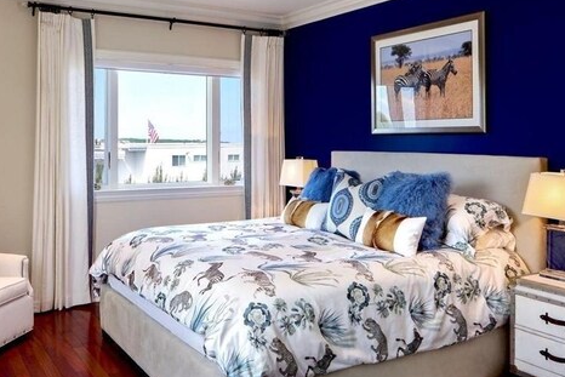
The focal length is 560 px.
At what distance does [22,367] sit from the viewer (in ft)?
10.8

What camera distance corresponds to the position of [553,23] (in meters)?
3.36

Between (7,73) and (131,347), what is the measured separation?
2.45 meters

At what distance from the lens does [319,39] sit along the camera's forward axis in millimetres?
5181

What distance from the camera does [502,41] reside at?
11.9ft

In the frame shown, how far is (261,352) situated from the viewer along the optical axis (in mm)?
2219

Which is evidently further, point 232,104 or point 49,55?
point 232,104

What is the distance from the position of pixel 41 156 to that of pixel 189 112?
1.49 meters

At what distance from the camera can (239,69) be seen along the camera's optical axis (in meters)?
5.37

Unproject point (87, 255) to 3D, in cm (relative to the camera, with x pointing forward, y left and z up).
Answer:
(460, 164, -56)

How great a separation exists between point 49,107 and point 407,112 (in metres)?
2.81

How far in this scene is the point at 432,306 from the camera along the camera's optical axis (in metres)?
2.83

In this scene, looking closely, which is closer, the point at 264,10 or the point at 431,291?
the point at 431,291

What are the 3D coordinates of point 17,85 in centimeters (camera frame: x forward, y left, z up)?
(431, 211, 82)

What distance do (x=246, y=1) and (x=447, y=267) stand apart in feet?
9.96

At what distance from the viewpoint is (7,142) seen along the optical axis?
4287 millimetres

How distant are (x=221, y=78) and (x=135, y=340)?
2921 mm

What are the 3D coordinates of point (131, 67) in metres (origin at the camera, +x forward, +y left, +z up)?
(4.81, 1.33, 1.06)

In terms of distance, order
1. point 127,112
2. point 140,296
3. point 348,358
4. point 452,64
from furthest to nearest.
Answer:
point 127,112 > point 452,64 > point 140,296 > point 348,358

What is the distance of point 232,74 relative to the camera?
17.6 feet

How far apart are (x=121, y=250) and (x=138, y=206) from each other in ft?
4.84

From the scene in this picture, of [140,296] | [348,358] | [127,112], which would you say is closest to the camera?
[348,358]

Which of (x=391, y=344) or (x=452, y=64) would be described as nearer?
(x=391, y=344)
